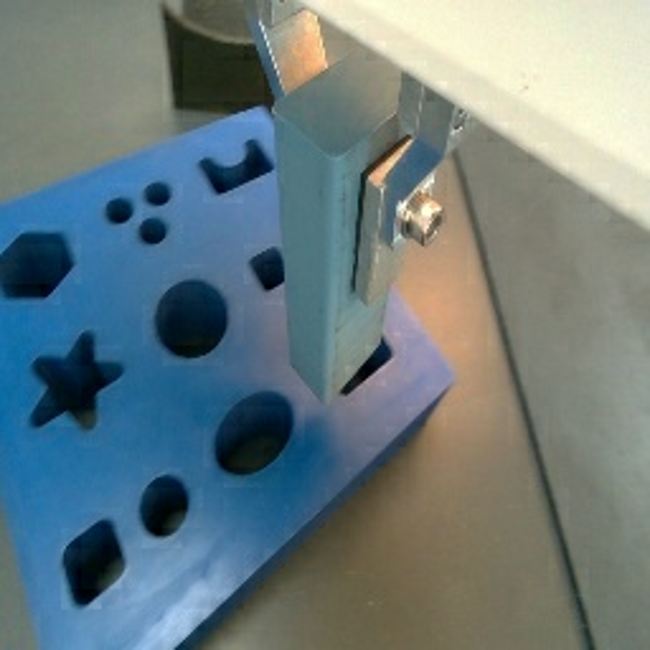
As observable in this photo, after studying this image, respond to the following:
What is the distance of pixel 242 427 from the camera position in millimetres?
238

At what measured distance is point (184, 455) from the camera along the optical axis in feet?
0.658

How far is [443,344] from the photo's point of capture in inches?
12.54

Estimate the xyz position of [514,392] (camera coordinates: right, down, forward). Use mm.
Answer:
(154, 38, 309)

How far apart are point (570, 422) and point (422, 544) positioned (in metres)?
0.127

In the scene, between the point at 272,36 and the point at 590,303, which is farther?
the point at 590,303

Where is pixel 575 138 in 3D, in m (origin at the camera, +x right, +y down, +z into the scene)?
(0.039, -0.022, 0.060)

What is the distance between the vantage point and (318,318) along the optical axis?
5.92 inches

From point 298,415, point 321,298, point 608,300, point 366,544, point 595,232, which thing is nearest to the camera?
point 321,298

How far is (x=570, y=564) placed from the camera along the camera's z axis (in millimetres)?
255

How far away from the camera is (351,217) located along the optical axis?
0.121 m

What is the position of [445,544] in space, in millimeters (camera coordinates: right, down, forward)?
(81, 103, 251)

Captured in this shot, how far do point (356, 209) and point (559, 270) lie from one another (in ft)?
0.884

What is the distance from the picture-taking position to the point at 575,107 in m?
0.060

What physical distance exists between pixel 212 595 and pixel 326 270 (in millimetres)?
124

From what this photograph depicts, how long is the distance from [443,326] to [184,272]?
0.204m

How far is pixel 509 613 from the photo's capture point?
239mm

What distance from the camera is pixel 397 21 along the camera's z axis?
2.84 inches

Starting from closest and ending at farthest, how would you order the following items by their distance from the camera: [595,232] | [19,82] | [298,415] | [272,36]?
1. [272,36]
2. [298,415]
3. [595,232]
4. [19,82]

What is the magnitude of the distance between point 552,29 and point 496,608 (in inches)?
9.88

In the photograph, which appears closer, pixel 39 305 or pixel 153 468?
pixel 153 468

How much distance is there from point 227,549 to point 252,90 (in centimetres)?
32.3

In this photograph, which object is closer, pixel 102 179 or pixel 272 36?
pixel 272 36
